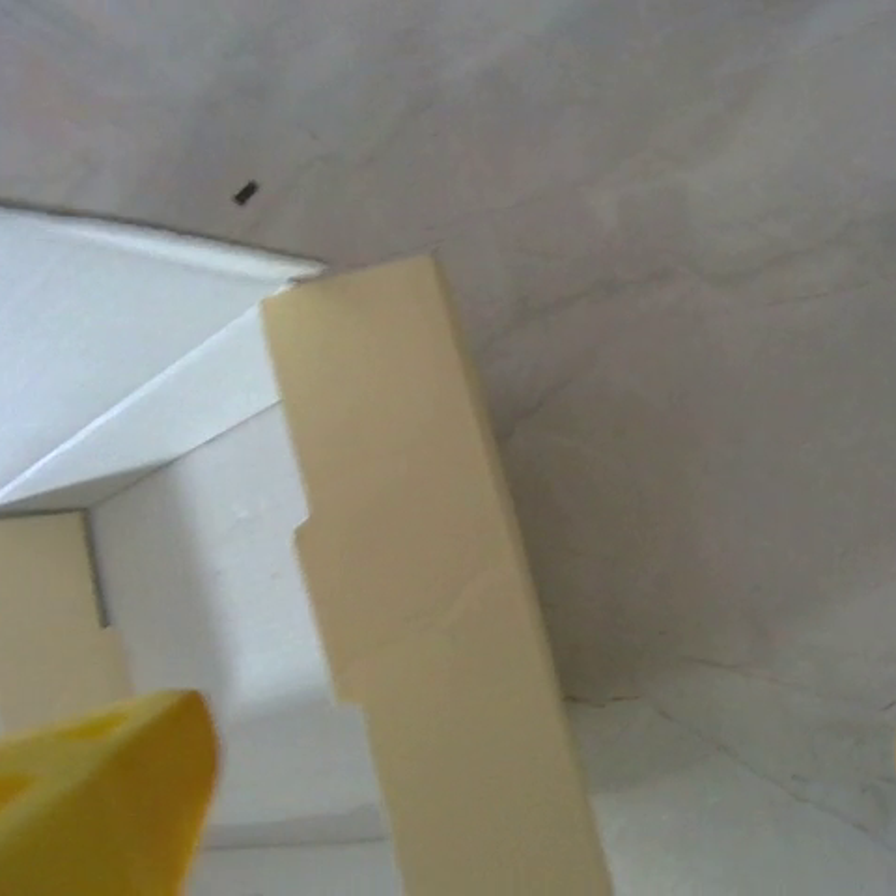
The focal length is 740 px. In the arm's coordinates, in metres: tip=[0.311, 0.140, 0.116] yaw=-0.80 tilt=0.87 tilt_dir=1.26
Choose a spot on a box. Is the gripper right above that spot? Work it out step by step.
Box: at (232, 493)
Spot straight below the gripper: (763, 691)
Gap right in the picture ≈ -0.200 m
Gap up in the picture ≈ 0.073 m
Picture right, in the arm's axes = (cos(yaw), sin(yaw)) = (cos(-0.80), sin(-0.80)) = (0.697, -0.717)
Picture up, in the arm's axes = (-sin(yaw), cos(yaw)) = (0.717, 0.697)
Move = gap right * picture right + gap up * picture up = -0.200 * (0.697, -0.717) + 0.073 * (0.717, 0.697) = (-0.087, 0.194) m
New position = tip + move = (0.311, 0.140) + (-0.087, 0.194) = (0.224, 0.334) m
Length of the move = sqrt((-0.087)^2 + 0.194^2) = 0.213 m
Lined up (within 0.02 m)? 0.213 >= 0.02, so no
